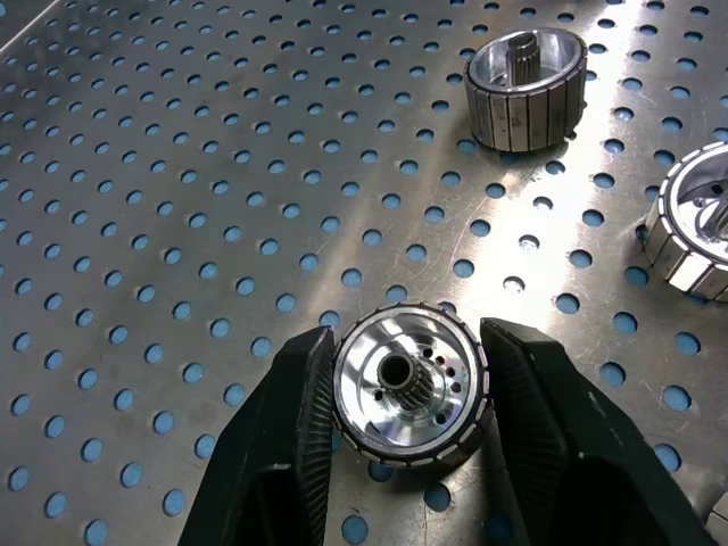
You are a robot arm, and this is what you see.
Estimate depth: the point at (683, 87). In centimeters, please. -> 15
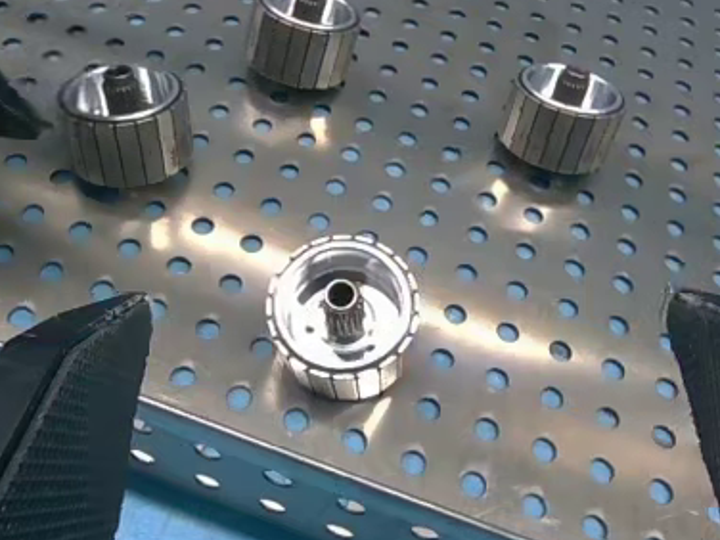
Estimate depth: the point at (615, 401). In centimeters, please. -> 20
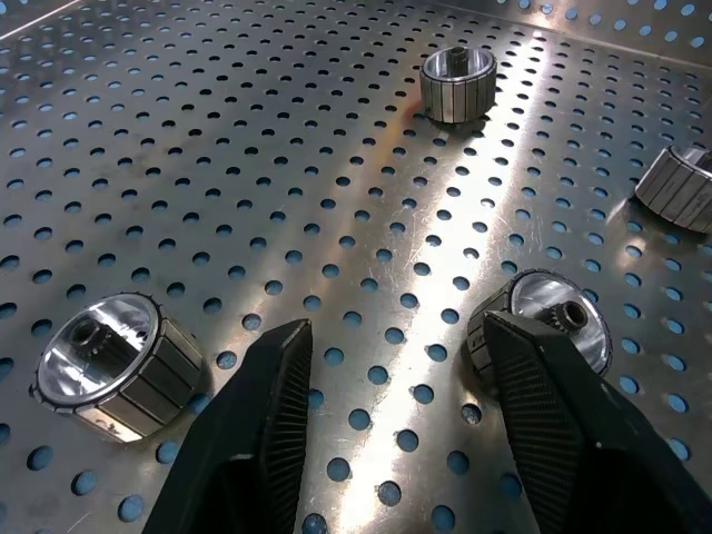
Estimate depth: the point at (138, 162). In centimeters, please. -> 19
